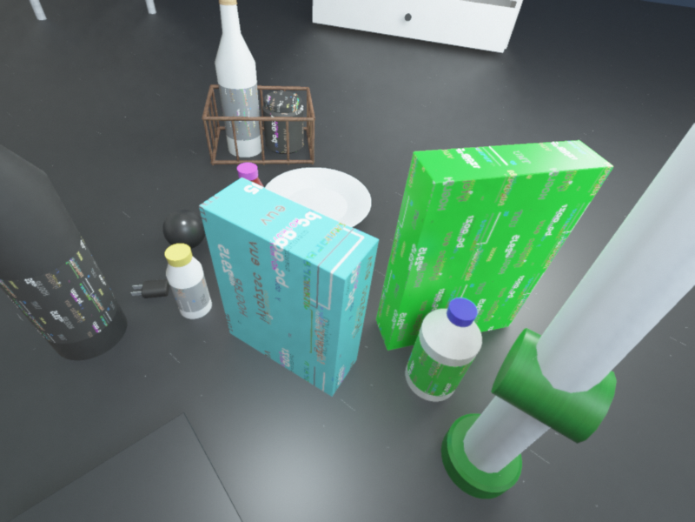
Input: Is the spot at pixel (175, 369) further back in the scene than the ball seen at (183, 228)?
Output: no
Input: the depth at the box seen at (482, 230)? (in cm) Use a full sentence.
Output: The camera sees the box seen at (482, 230) at a depth of 40.4 centimeters.
Input: From this vantage point, how far off is the plug seen at (153, 289)? (in cm) Use a full sentence.
Output: The plug seen at (153, 289) appears at a camera distance of 56.1 centimeters.
Input: is the spot at pixel (270, 221) further away than 20 centimeters from cam
Output: yes
